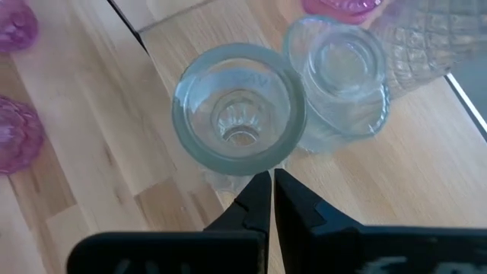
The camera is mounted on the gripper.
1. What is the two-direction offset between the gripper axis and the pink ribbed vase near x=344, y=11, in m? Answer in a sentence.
The alignment correction needed for the pink ribbed vase near x=344, y=11 in gripper coordinates is 0.057 m to the right and 0.078 m up.
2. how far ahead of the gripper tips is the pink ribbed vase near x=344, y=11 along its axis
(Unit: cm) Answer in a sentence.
The approach depth from the fingertips to the pink ribbed vase near x=344, y=11 is about 10.1 cm.
